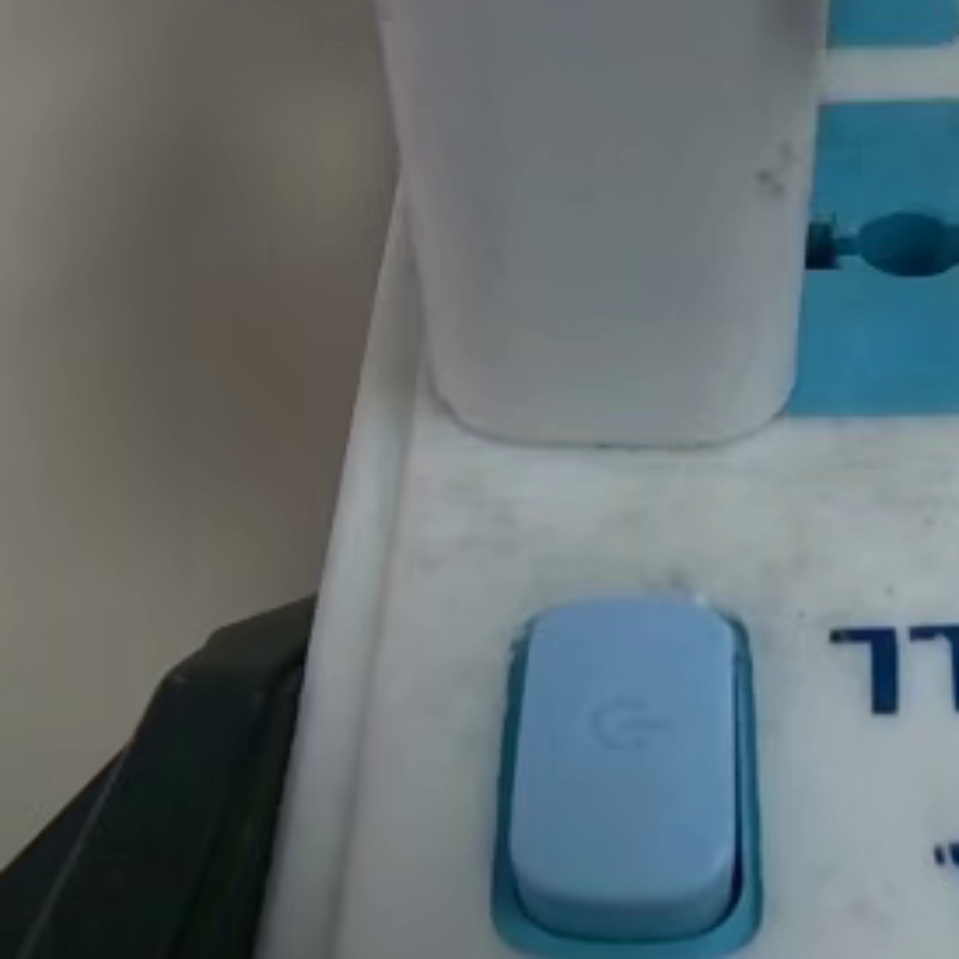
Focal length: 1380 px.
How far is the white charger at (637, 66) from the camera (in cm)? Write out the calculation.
Physical span ≈ 2.2 cm
Edges: (386, 66), (820, 66)
Apparent span = 820 − 386 = 434 px
Distance = focal length × physical span / apparent span = 1380 × 2.2 / 434 = 7.0 cm
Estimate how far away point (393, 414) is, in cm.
8.7
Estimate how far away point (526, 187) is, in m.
0.071
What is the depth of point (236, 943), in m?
0.067
